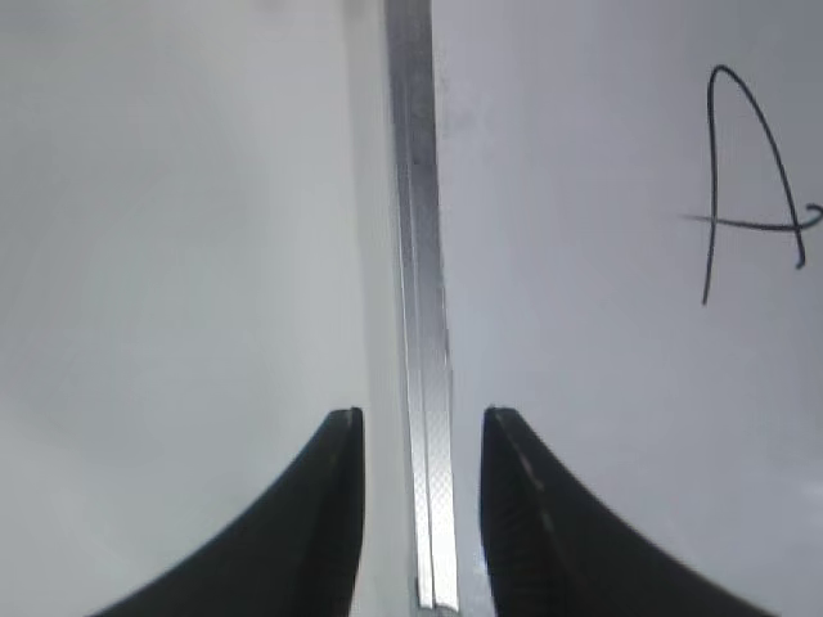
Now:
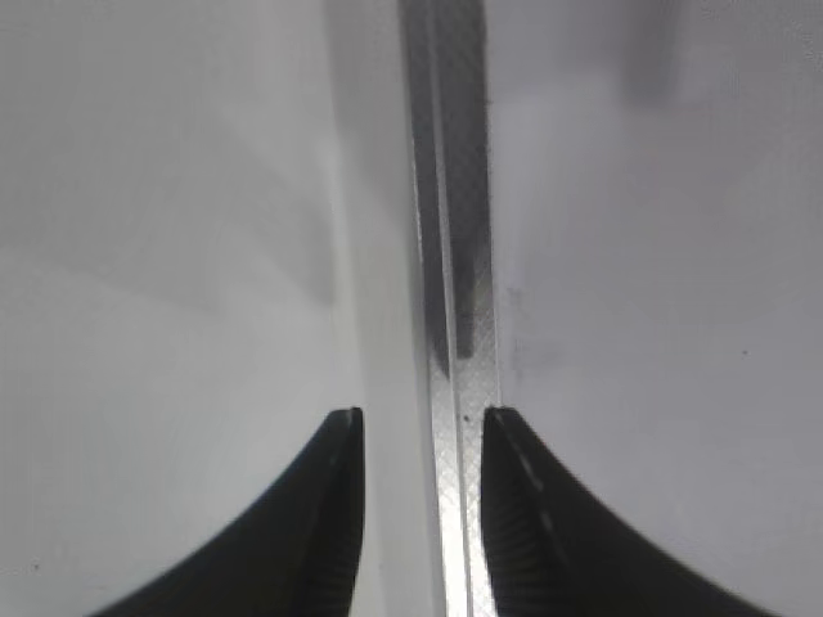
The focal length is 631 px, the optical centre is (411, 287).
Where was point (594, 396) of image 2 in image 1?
[505, 171]
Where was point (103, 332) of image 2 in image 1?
[196, 122]
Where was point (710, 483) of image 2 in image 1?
[578, 231]
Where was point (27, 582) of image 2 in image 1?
[132, 300]
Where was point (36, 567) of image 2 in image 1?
[139, 288]
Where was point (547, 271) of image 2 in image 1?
[475, 87]
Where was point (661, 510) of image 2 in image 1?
[548, 250]
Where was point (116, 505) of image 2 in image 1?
[197, 243]
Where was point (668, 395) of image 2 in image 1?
[550, 170]
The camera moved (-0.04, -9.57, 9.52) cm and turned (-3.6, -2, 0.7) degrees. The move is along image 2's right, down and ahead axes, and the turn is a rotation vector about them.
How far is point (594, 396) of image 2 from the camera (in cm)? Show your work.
Same point in image 1: (505, 171)
Lens distortion: small
Without the rotation = (505, 171) rotated by (3.6, 2, -0.7) degrees = (527, 127)
Parallax in y = 127 - 396 = -269 px
Pixels from centre = 127 - 287 = -160 px
Depth = (focal length × move down - pixels from centre × move ahead) / parallax = (631 × (-9.57) - (-160) × 9.52) / (-269) = (-6038.67 - (-1523.2)) / (-269) = -4515.47 / (-269) = 16.8 cm
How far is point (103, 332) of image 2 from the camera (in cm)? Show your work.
Same point in image 1: (196, 122)
Lens distortion: small
Without the rotation = (196, 122) rotated by (3.6, 2, -0.7) degrees = (214, 84)
Parallax in y = 84 - 332 = -248 px
Pixels from centre = 84 - 287 = -203 px
Depth = (focal length × move down - pixels from centre × move ahead) / parallax = (631 × (-9.57) - (-203) × 9.52) / (-248) = (-6038.67 - (-1932.56)) / (-248) = -4106.11 / (-248) = 16.6 cm
